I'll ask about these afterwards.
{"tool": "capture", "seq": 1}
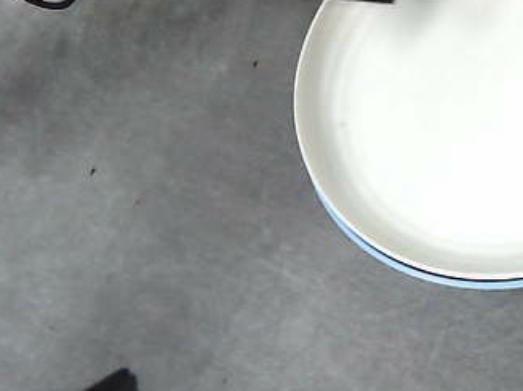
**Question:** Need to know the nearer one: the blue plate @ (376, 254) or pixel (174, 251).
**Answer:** the blue plate @ (376, 254)

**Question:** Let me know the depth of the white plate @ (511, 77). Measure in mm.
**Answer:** 369 mm

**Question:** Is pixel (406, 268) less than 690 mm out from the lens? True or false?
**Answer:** true

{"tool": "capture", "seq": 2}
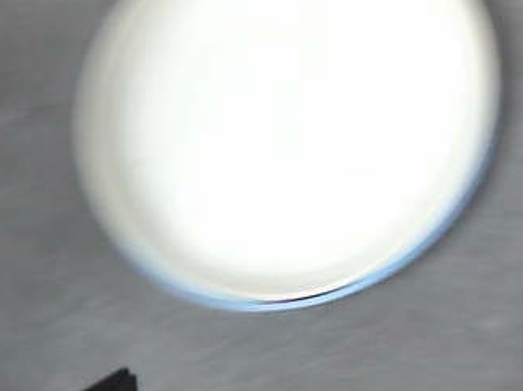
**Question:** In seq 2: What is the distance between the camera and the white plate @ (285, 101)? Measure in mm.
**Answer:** 386 mm

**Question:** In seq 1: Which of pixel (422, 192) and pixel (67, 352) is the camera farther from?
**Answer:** pixel (67, 352)

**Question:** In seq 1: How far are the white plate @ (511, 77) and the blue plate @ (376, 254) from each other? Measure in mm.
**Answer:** 119 mm

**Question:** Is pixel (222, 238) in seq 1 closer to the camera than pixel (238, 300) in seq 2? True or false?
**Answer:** false

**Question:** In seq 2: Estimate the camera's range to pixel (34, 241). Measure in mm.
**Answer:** 403 mm

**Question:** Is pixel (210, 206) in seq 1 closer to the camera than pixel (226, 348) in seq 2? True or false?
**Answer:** false

